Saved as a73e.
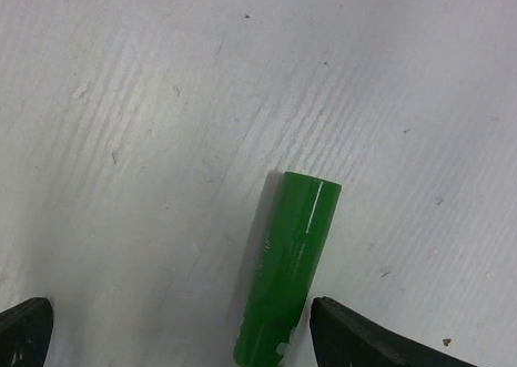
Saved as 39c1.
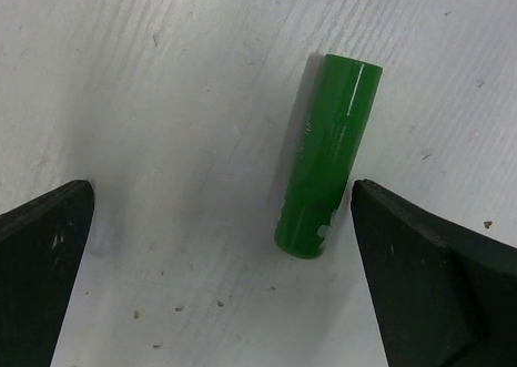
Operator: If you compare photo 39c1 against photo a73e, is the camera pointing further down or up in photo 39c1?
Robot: down
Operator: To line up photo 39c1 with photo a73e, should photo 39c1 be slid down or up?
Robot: down
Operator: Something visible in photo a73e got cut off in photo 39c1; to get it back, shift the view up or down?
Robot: up
